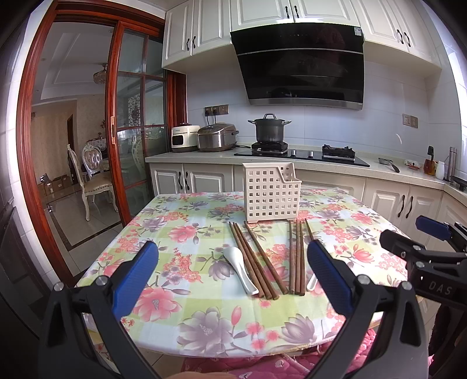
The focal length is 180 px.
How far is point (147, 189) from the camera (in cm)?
160.8
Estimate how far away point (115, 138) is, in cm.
115.1
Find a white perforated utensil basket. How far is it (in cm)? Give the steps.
Position in the image: (271, 186)
Edge pixels: (243, 193), (300, 190)
Size in the image = √((300 - 243)² + (193 - 190)²) = 57 px
True size ≈ 14.9 cm
Distance from the camera = focal length × true size / size in the image = 180 × 14.9 / 57 = 47.1 cm
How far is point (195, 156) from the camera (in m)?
1.147
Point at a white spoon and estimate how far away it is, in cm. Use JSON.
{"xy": [232, 254], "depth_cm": 33.0}
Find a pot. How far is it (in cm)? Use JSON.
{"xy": [270, 129], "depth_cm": 108.7}
